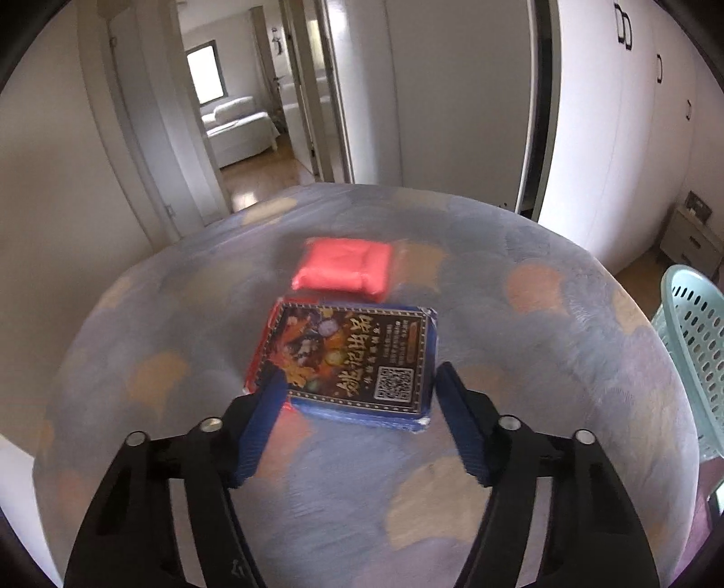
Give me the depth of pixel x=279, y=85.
Around 206.9 centimeters.
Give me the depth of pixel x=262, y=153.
Around 309.0 centimeters.
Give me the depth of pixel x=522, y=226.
Around 20.3 centimeters.
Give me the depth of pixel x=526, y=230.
Around 19.9 centimeters.
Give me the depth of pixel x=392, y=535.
Around 8.7 centimeters.
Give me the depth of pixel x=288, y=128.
Around 244.2 centimeters.
